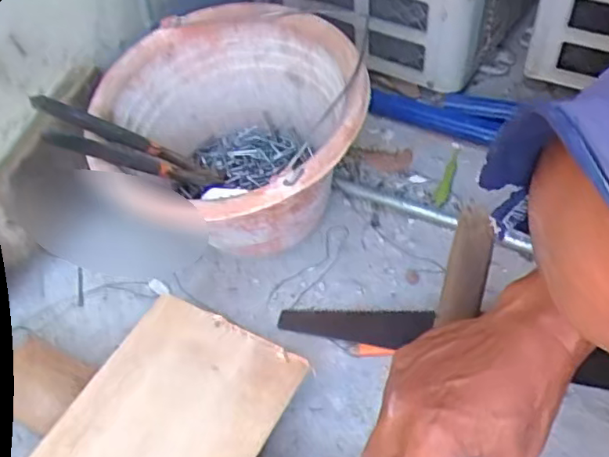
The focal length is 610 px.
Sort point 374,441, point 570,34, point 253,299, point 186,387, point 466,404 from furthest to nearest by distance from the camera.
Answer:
point 570,34, point 253,299, point 186,387, point 374,441, point 466,404

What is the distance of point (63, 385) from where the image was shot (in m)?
0.511

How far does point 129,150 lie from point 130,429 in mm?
246

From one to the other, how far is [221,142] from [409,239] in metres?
0.231

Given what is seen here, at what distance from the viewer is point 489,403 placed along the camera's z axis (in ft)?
1.055

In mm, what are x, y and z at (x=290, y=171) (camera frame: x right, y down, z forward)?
(-11, -44, 475)

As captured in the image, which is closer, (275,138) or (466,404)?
(466,404)

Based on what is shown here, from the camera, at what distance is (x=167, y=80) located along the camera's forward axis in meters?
0.635

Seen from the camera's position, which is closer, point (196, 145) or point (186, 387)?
point (186, 387)

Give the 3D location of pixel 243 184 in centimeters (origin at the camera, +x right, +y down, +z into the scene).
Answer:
(-6.3, -4.6, 63.7)

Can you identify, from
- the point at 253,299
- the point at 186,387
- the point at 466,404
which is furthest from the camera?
the point at 253,299

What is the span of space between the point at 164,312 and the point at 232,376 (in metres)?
0.087

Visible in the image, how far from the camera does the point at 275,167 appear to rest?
0.663 m

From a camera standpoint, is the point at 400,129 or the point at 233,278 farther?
the point at 400,129

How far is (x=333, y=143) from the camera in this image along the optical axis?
19.45 inches

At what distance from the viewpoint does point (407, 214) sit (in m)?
0.652

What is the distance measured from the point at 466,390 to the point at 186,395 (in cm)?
24.2

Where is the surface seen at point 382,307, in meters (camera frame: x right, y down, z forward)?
(0.074, 0.076, 0.584)

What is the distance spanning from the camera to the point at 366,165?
70.9 cm

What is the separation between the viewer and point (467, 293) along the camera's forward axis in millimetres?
439

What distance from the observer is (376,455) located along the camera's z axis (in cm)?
35.4

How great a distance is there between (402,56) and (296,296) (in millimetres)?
335

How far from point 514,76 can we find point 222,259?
436mm
